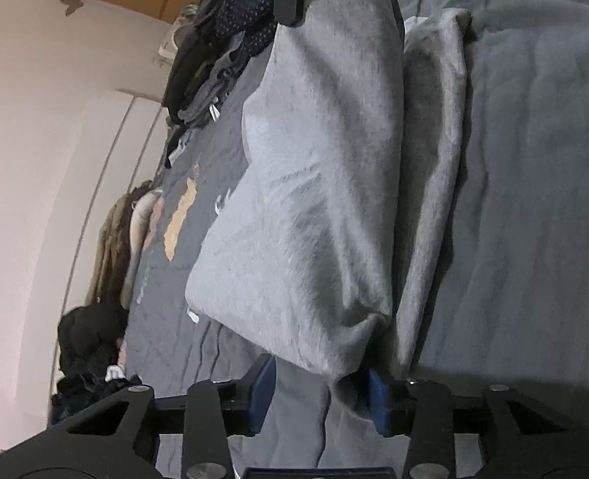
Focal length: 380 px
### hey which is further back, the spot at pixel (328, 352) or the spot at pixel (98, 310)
Looks like the spot at pixel (98, 310).

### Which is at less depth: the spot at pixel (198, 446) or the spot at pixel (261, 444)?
Pretty sure it's the spot at pixel (198, 446).

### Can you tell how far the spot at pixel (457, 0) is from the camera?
Maybe 19.8 centimetres.

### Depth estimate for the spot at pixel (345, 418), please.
The camera is 18.4 centimetres from the spot at pixel (345, 418).

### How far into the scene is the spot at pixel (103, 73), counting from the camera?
The camera is 173.4 centimetres from the spot at pixel (103, 73).

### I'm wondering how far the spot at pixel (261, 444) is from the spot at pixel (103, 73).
My estimate is 208.5 centimetres.

